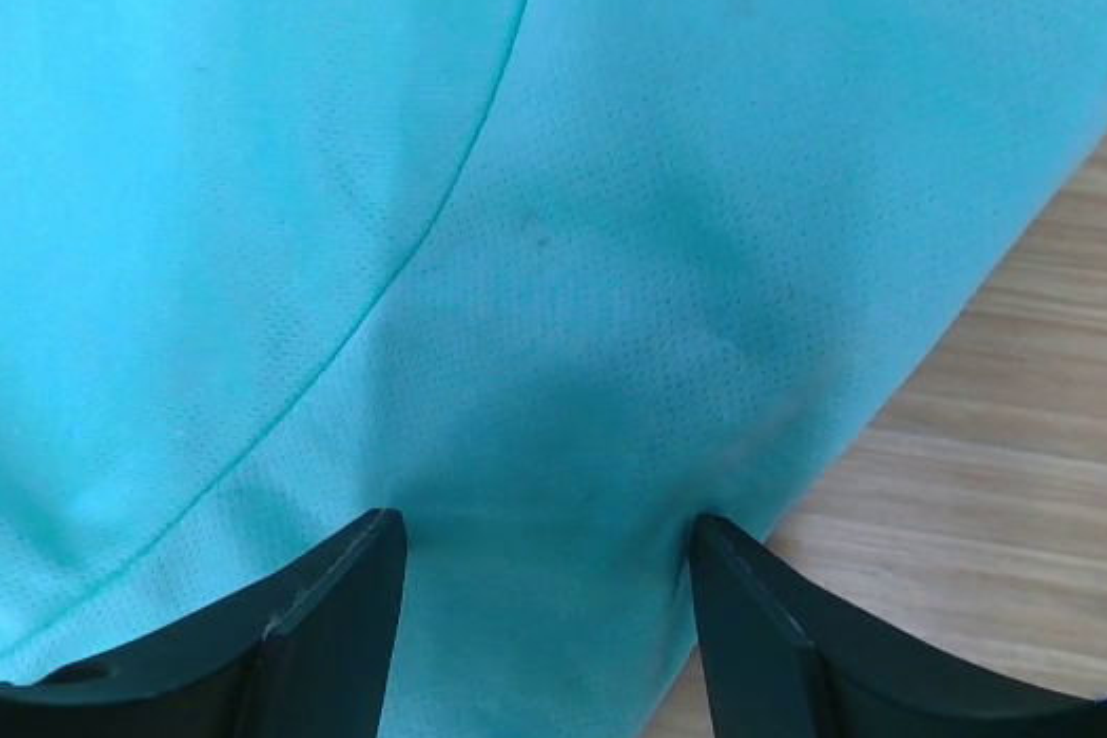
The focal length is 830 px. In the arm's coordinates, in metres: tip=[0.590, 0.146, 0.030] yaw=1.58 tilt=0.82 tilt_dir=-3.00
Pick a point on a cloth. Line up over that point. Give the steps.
Cloth: pixel (534, 243)
Going straight down, the gripper lands at: (542, 536)
Offset right in the image ≈ -0.002 m
Offset up in the image ≈ 0.053 m
Image right, in the arm's axes = (cos(yaw), sin(yaw)) = (cos(1.58), sin(1.58)) = (-0.009, 1.000)
Image up, in the arm's axes = (-sin(yaw), cos(yaw)) = (-1.000, -0.009)
Move = offset right · image right + offset up · image up = -0.002 · (-0.009, 1.000) + 0.053 · (-1.000, -0.009) = (-0.053, -0.002) m
New position = tip + move = (0.590, 0.146) + (-0.053, -0.002) = (0.537, 0.144) m
Length of the move = √((-0.053)² + (-0.002)²) = 0.053 m
Lined up to begin with (within 0.02 m)? 0.053 ≥ 0.02, so no
